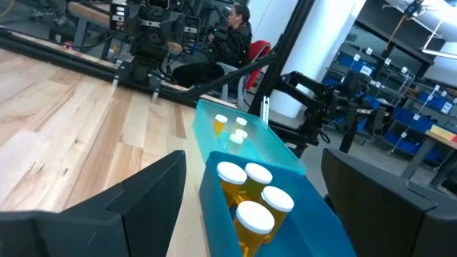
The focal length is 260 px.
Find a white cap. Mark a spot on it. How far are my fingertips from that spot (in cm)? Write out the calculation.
Where the fingertips would meet: pixel (253, 160), depth ≈ 11.0 cm
White cap: pixel (255, 218), depth ≈ 29.5 cm
Ahead = object depth - fingertip depth = 29.5 - 11.0 = 18.5 cm
Right of the fingertips ≈ 2.0 cm
Down from the fingertips ≈ 9.8 cm
Straight-line distance = √(ahead² + right² + down²) = √(18.5² + 2.0² + 9.8²) = 21.0 cm
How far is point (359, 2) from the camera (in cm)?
405.3
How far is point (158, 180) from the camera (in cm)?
7.6
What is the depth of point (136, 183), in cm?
7.3
